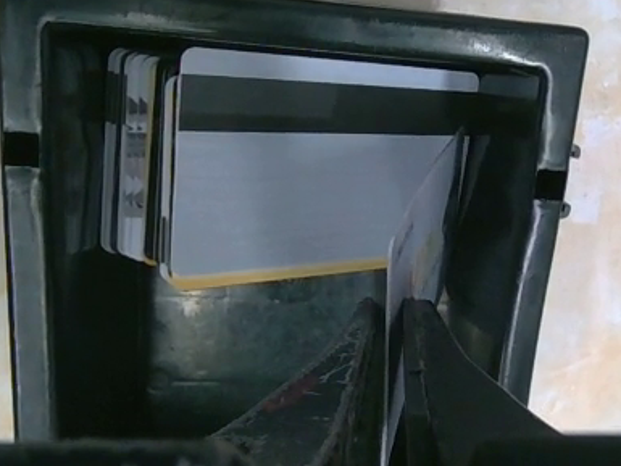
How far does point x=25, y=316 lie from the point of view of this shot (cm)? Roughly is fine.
16 centimeters.
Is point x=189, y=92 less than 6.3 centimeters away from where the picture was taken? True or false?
False.
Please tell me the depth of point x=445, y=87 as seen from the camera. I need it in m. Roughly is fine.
0.16 meters.
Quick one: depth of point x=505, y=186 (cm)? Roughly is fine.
17 centimeters.
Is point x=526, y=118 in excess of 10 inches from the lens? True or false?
False.
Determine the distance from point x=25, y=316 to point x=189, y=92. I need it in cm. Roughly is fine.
6 centimeters.
